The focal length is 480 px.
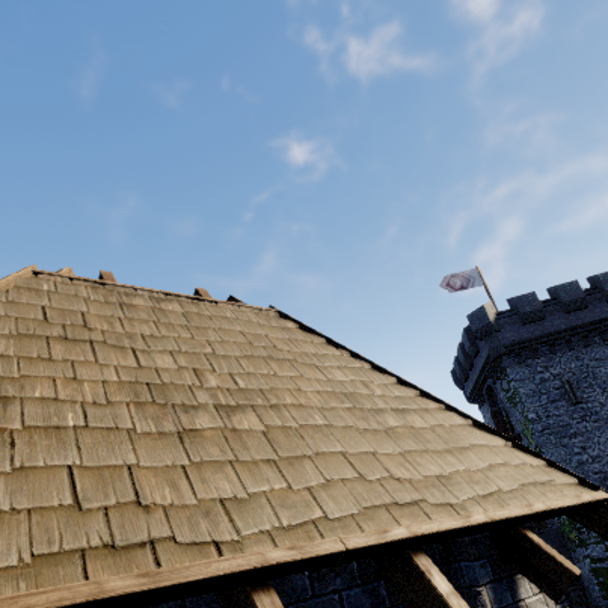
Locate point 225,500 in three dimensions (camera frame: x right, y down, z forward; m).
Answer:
(-0.47, 1.20, 2.79)

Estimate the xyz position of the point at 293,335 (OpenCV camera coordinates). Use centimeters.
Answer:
(-13, 43, 587)

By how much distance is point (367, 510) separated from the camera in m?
3.19

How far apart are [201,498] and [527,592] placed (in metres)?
2.98

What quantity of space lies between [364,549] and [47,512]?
5.83ft

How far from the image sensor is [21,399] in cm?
299

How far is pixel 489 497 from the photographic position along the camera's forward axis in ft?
13.0

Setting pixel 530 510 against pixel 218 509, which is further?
pixel 530 510

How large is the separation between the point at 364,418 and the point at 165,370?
6.12ft

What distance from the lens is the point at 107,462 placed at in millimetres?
2708

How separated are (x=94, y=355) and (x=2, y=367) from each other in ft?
2.37

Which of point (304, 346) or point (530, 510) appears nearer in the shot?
point (530, 510)

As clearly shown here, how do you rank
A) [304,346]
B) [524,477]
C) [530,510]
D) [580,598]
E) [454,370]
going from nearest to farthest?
[530,510] → [524,477] → [304,346] → [580,598] → [454,370]

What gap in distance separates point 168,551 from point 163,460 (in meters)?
0.67

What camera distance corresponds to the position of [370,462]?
377cm

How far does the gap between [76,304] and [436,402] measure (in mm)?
3981

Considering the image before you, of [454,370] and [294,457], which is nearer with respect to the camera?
[294,457]

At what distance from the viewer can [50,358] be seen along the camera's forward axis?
3.54 metres

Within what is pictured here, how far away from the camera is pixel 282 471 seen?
3248 mm

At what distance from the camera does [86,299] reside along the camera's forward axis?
15.6 feet

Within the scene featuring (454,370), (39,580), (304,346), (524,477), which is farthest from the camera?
(454,370)

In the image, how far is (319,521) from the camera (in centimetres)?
291

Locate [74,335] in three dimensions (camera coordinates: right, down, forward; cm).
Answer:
(-189, 29, 395)
